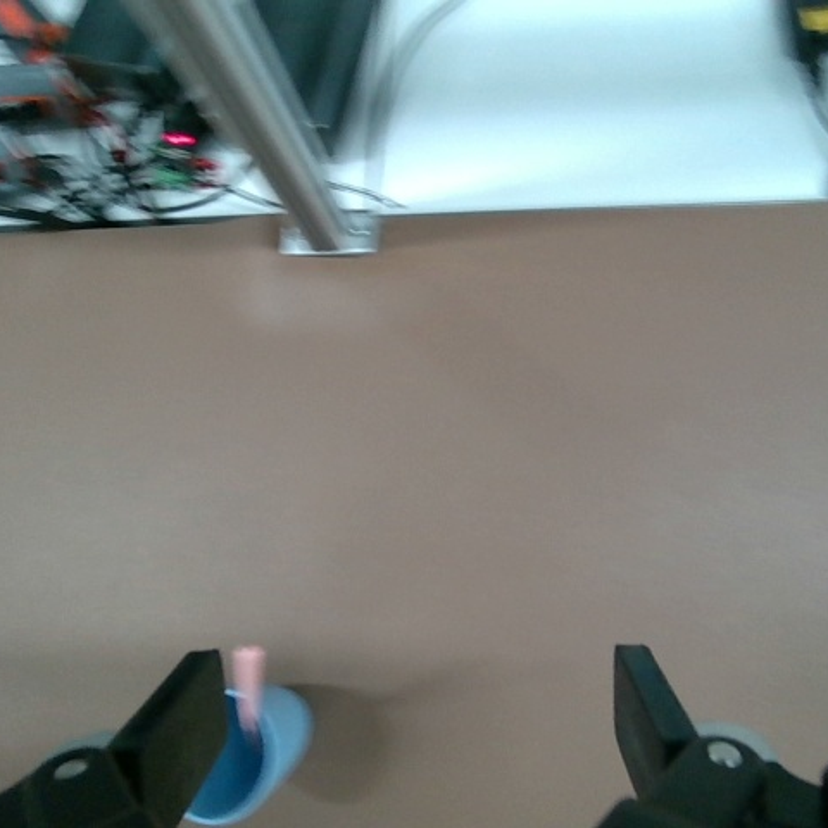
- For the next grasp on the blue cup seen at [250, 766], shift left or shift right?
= left
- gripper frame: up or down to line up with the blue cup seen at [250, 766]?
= down
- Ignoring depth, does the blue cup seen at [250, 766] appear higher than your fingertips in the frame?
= no
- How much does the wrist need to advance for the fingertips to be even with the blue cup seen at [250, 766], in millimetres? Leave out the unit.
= 252
